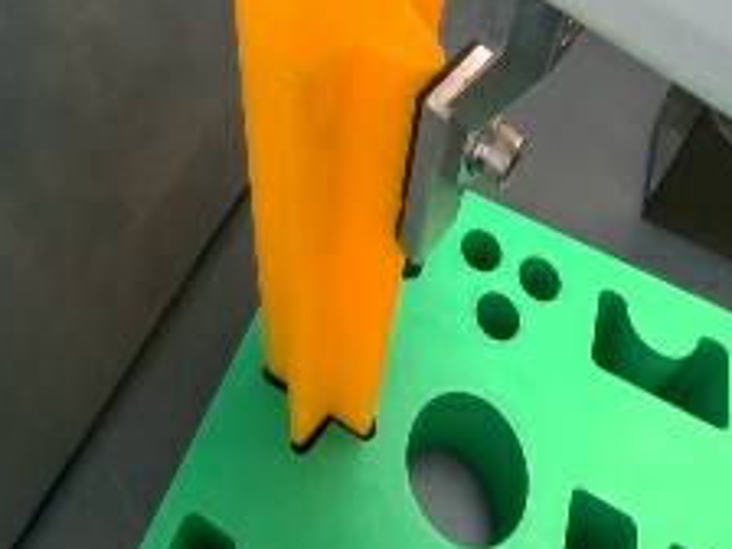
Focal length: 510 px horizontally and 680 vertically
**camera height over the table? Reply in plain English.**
The camera is at 10.5 inches.

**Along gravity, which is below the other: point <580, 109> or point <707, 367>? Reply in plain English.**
It's point <580, 109>.

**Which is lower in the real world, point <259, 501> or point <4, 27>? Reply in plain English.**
It's point <259, 501>.

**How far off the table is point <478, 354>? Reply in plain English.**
It's 2.0 inches up.

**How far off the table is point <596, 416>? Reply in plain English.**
Its height is 2.0 inches.

